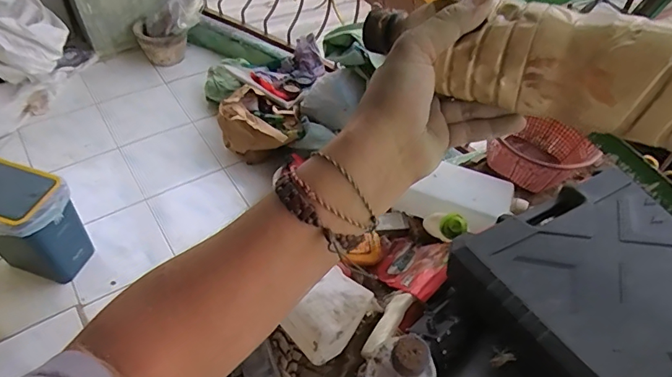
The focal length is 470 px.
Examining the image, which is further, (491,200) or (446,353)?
(491,200)

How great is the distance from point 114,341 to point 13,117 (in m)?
1.919

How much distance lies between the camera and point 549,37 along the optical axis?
26.8 cm

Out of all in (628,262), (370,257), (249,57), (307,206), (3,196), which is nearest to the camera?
(307,206)

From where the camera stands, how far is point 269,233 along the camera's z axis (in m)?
0.279

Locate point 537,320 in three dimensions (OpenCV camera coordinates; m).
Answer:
(0.208, 0.136, 0.482)

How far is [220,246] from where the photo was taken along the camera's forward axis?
11.36 inches

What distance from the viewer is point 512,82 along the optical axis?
280 mm

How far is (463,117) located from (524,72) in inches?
2.40

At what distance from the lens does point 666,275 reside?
1.677 ft

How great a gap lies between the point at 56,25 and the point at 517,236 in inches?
75.04

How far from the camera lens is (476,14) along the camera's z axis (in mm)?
284

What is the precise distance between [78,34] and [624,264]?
7.852 ft

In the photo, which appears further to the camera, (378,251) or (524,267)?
(378,251)

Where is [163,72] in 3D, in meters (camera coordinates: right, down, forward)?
(-0.749, -0.505, 2.025)

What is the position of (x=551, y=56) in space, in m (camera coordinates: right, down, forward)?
(0.123, -0.075, 0.266)

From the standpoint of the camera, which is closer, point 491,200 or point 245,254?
point 245,254

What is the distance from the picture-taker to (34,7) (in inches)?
70.59

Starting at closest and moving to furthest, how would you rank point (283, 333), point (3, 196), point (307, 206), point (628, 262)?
point (307, 206)
point (628, 262)
point (283, 333)
point (3, 196)

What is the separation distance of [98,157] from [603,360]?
173.9 cm

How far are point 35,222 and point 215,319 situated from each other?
3.712 ft

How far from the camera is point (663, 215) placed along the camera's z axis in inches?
22.68

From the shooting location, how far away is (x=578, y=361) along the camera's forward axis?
44.8 cm
